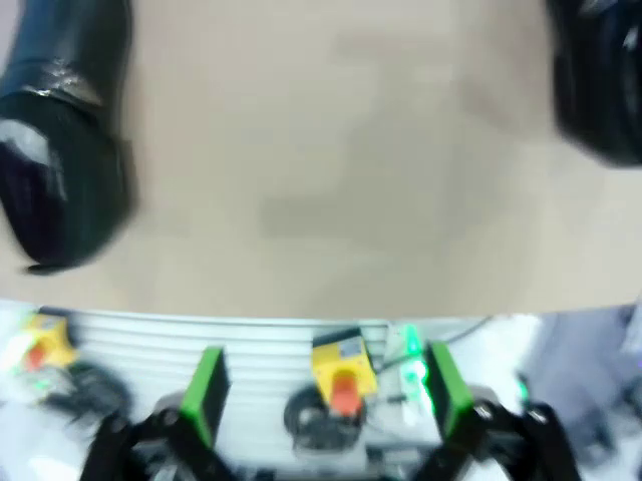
- the red button at (345, 397) depth value (m): 0.429
- point (276, 187) / the red button at (345, 397) distance (m): 0.291
- point (23, 117) z-depth (m): 0.144
- point (586, 385) vs point (164, 50) nearer: point (164, 50)
